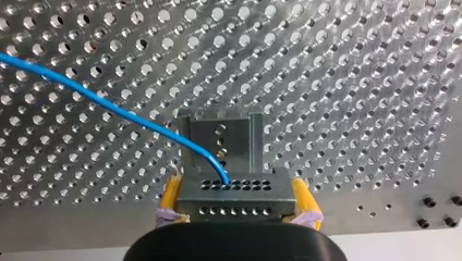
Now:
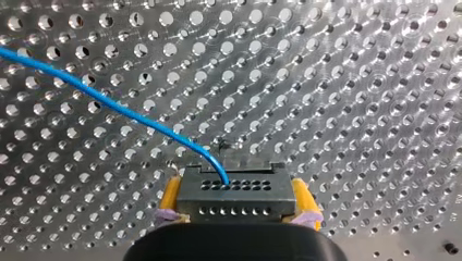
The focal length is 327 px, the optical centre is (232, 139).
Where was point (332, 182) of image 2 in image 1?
[318, 140]
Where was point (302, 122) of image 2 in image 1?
[289, 85]
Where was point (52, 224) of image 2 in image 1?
[62, 181]
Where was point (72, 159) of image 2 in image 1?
[78, 120]
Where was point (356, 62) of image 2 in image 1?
[339, 26]
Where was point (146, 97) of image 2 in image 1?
[143, 62]
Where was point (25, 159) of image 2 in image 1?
[36, 122]
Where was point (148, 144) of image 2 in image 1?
[147, 106]
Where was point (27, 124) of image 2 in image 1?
[35, 88]
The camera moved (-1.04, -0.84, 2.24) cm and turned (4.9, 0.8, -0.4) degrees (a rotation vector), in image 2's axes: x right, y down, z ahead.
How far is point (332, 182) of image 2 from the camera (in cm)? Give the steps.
Same point in image 1: (318, 140)
Lens distortion: small
Corrected for the turn = (318, 140) rotated by (-4.9, -0.8, 0.4) degrees = (313, 169)
Shift in x = 313 - 332 = -19 px
Pixels from centre = 313 - 232 = 81 px
Depth = (focal length * move right - pixels from centre * move ahead) / shift = (327 * (-1.04) - 81 * 2.24) / (-19) = (-340.08 - 181.44) / (-19) = -521.52 / (-19) = 27.4 cm
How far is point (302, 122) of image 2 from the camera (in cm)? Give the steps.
Same point in image 1: (289, 85)
Lens distortion: small
Corrected for the turn = (289, 85) rotated by (-4.9, -0.8, 0.4) degrees = (284, 114)
Shift in x = 284 - 302 = -18 px
Pixels from centre = 284 - 232 = 52 px
Depth = (focal length * move right - pixels from centre * move ahead) / shift = (327 * (-1.04) - 52 * 2.24) / (-18) = (-340.08 - 116.48) / (-18) = -456.56 / (-18) = 25.4 cm
